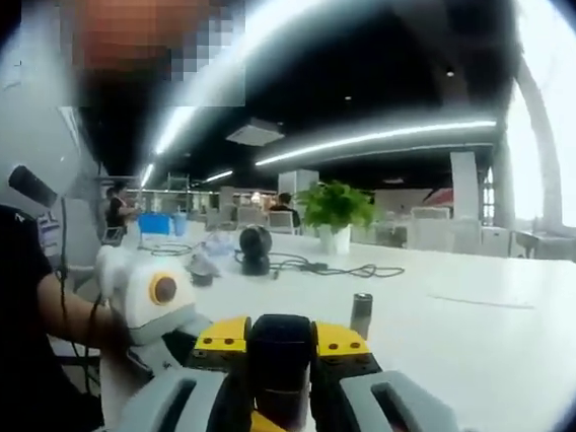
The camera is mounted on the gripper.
Question: Determine whether the dark cap at (280, 359) is positioned at a distance of less than 14 centimetres from the camera. Return a boolean.
Answer: true

Question: what is distance of the spot at pixel (434, 290) to the camera
Answer: 40.8 centimetres

Question: Estimate depth: the spot at pixel (291, 285).
Answer: 51.4 centimetres

Question: Quick one: depth of the spot at pixel (412, 270)?
Answer: 59.6 centimetres

Question: What's the straight distance from the dark cap at (280, 359) over to the spot at pixel (291, 285)?
Answer: 44.5 centimetres

Question: Between the spot at pixel (278, 147) and the spot at pixel (243, 284), which is nearer the lens?
Answer: the spot at pixel (243, 284)

